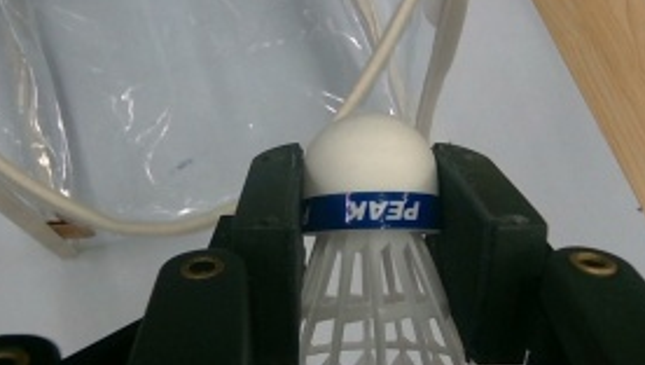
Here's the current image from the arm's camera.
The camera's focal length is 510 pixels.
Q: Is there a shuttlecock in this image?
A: yes
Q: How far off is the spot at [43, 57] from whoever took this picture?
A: 14.3 inches
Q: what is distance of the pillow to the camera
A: not in this picture
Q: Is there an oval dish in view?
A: no
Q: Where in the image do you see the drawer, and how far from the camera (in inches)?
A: not in the image
